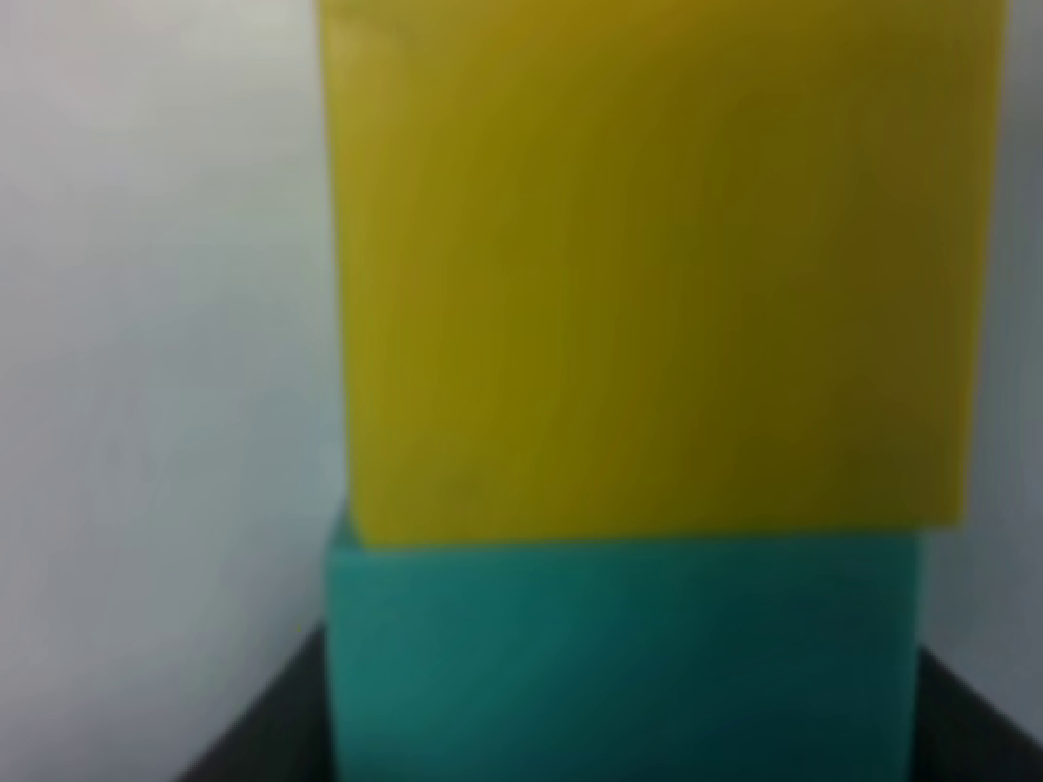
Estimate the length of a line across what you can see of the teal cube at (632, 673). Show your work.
True span ≈ 4.4 cm
Opposite edges: (327, 671), (913, 675)
Apparent span = √((913 - 327)² + (675 - 671)²) = 586 px
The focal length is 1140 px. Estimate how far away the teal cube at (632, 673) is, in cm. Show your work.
Depth = focal length × true span / apparent span = 1140 × 4.4 / 586 = 8.6 cm
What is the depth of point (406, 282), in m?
0.08
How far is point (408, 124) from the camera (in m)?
0.08
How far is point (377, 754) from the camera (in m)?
0.09
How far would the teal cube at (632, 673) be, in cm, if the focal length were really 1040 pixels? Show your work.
Depth = focal length × true span / apparent span = 1040 × 4.4 / 586 = 7.8 cm
